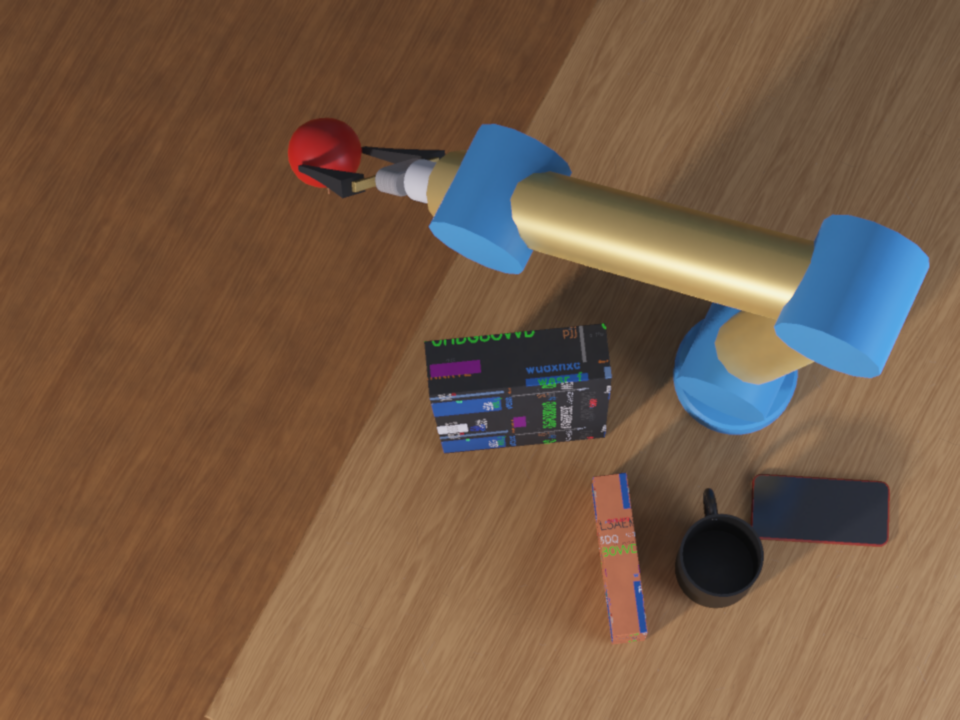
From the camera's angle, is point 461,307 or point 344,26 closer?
point 461,307

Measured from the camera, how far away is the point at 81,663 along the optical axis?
10.713 ft

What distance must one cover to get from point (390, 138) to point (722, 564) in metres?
1.294

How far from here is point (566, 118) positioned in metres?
2.514

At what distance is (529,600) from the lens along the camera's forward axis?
7.809 feet

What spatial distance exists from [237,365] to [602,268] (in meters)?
1.387

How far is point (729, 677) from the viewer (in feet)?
7.718

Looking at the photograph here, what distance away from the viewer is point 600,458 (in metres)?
2.416

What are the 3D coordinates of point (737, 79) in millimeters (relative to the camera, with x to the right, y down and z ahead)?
(307, -334, 2518)

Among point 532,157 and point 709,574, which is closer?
point 532,157

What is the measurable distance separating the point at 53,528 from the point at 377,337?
23.25 inches

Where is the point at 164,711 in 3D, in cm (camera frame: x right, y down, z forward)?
(-48.4, 53.9, 324.4)

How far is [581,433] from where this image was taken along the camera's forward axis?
93.87 inches

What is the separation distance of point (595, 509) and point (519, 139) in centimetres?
46.9

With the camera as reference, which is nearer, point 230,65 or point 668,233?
point 668,233

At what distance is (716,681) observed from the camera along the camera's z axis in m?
2.352

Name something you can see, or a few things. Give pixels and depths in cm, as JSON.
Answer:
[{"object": "box", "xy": [619, 558], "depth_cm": 230.3}, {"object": "mug", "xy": [718, 558], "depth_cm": 238.0}]

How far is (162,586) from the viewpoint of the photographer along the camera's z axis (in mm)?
3289
